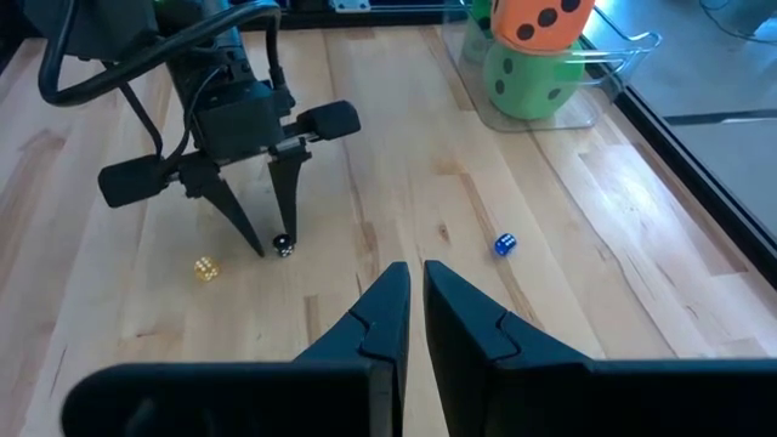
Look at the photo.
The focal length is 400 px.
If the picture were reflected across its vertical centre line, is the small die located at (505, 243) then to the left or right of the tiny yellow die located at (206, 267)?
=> left
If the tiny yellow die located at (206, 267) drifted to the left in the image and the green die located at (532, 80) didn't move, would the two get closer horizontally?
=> no
